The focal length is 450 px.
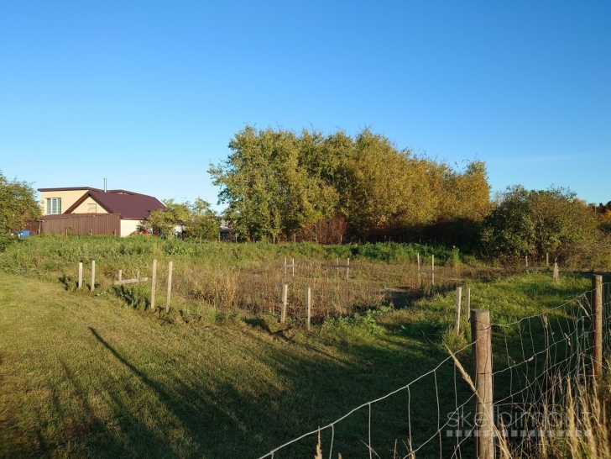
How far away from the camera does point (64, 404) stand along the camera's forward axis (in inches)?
229

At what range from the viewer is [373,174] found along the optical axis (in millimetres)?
33469

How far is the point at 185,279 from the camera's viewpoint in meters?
16.3

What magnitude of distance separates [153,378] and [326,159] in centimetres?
3164

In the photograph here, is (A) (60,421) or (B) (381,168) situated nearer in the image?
(A) (60,421)

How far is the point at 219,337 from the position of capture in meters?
9.38

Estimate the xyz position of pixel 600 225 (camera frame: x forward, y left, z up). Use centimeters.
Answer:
(3142, -2054, 26)

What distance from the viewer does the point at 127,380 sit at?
22.3ft

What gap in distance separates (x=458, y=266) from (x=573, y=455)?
70.5 ft

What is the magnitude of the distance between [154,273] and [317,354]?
628 cm

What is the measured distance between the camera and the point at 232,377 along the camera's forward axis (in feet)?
22.5

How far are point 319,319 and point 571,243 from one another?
666 inches

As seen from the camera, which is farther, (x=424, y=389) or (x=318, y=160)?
(x=318, y=160)

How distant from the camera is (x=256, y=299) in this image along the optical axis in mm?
13250

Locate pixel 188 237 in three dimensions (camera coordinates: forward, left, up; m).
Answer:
(36.50, 9.47, -0.64)

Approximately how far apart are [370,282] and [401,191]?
1567 cm

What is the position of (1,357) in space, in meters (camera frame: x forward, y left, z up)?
(7.72, 5.20, -2.19)

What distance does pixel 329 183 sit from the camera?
37469 millimetres

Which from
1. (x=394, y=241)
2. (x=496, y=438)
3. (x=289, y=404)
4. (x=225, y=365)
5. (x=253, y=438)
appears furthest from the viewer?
(x=394, y=241)

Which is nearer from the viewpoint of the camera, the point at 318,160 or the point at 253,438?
the point at 253,438

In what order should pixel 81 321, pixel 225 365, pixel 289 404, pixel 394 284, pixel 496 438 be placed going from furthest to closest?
pixel 394 284 > pixel 81 321 > pixel 225 365 > pixel 289 404 > pixel 496 438

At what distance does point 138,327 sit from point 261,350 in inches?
144

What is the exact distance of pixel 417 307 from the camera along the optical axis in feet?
37.3
